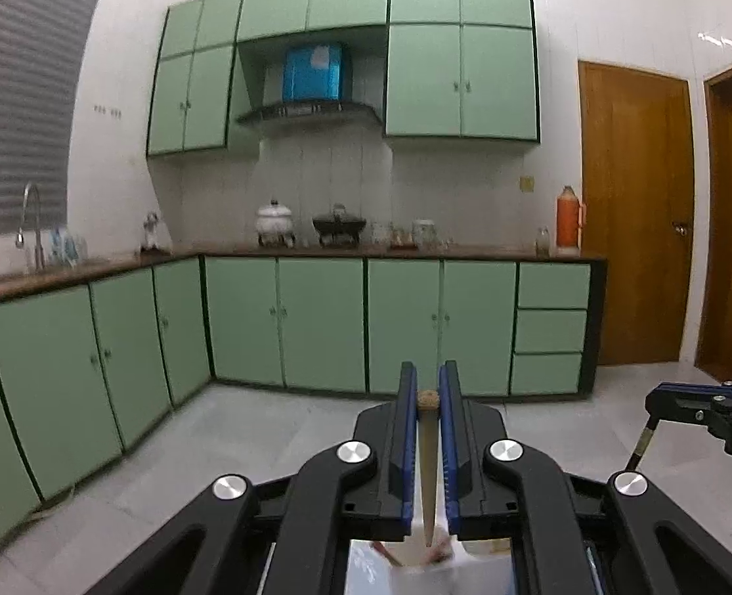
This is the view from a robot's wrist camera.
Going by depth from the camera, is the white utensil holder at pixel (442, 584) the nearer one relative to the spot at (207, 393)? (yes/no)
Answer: Yes
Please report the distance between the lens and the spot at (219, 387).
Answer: Around 2.24 meters
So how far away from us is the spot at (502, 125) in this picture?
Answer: Around 1.79 meters
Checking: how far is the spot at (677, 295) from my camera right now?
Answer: Around 2.18 meters
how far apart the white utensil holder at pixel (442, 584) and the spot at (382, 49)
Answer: Around 2.53 meters
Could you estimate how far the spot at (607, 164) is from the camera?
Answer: Around 2.11 meters
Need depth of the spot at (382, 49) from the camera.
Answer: Around 2.12 meters
